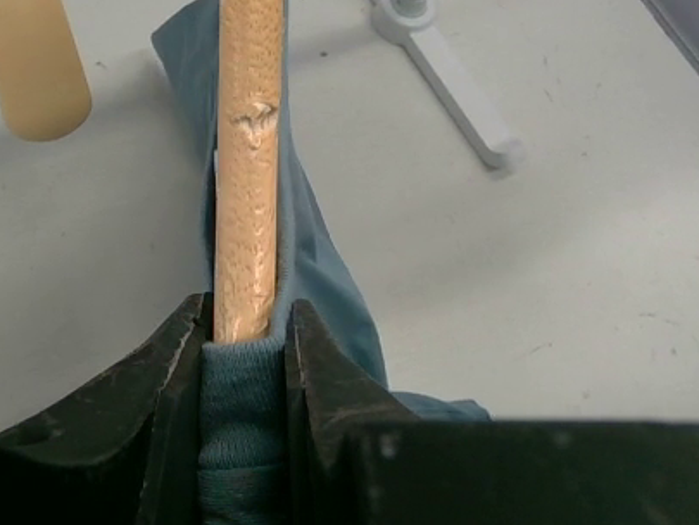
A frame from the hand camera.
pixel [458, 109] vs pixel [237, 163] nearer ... pixel [237, 163]
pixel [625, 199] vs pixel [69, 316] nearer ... pixel [69, 316]
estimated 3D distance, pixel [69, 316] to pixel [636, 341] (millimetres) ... 470
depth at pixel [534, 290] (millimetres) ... 604
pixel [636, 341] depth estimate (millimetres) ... 613
